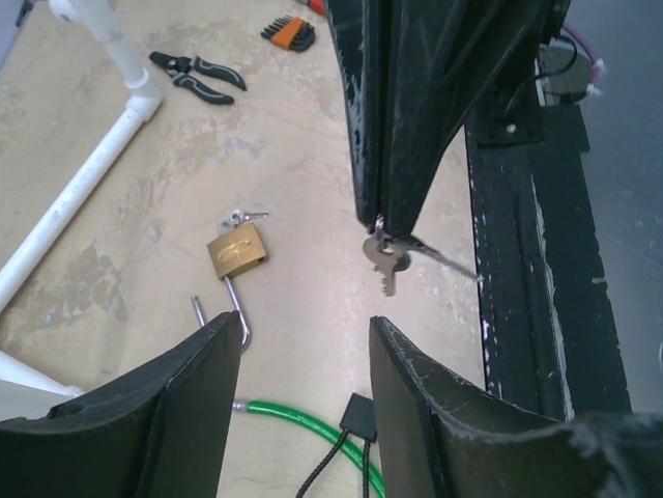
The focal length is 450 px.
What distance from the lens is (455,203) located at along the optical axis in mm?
472

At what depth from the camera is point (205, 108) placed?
59.0cm

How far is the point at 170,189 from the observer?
0.539 m

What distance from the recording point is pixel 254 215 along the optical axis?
504 mm

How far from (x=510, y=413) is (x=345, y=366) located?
352 millimetres

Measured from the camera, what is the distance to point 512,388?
0.381 meters

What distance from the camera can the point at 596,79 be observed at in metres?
0.504

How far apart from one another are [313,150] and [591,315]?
337 millimetres

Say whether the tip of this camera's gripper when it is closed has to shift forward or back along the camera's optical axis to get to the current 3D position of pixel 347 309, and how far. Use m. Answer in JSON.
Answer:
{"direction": "forward", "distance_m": 0.290}

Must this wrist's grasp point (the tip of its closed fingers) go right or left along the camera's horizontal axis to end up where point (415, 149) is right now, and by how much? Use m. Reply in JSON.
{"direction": "right", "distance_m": 0.030}

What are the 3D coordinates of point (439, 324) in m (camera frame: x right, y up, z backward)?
(0.101, -0.071, -0.418)

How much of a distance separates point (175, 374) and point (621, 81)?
581 mm

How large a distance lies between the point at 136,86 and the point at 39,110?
0.657ft

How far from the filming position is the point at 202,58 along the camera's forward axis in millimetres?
636

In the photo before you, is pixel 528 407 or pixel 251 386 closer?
pixel 528 407

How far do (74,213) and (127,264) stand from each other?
4.18 inches

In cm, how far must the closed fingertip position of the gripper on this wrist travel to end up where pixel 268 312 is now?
30.9

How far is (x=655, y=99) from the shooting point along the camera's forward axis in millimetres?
480

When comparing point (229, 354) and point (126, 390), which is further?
point (229, 354)

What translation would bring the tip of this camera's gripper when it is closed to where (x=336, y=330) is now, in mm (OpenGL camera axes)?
(14, -53, -283)

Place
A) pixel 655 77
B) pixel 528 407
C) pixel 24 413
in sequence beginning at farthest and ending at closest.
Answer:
pixel 655 77, pixel 528 407, pixel 24 413

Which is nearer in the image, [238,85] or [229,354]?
[229,354]

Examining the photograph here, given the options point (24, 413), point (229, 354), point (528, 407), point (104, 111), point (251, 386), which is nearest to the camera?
point (229, 354)

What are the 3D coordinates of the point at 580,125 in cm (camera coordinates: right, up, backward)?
(26.9, 13.4, -48.1)

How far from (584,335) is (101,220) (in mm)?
534

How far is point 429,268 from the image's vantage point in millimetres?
445

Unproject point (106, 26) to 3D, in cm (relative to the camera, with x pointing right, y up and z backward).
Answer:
(-25.1, 24.7, -49.0)
